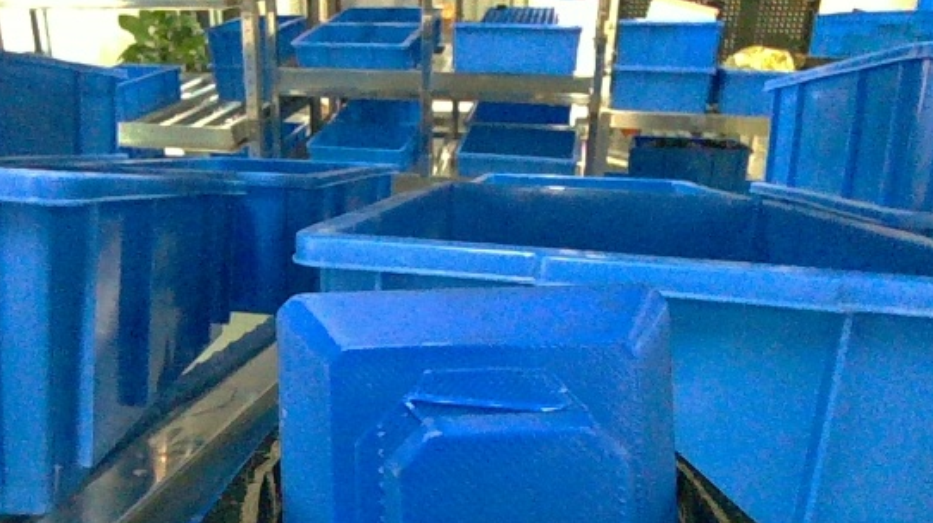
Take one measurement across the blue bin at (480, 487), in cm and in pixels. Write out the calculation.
True size ≈ 4.3 cm
Opposite edges: (284, 494), (673, 481)
Apparent size = √((673 − 284)² + (494 − 481)²) = 389 px
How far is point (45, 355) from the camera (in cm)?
33.2
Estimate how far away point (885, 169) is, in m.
0.725
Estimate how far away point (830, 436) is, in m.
0.299
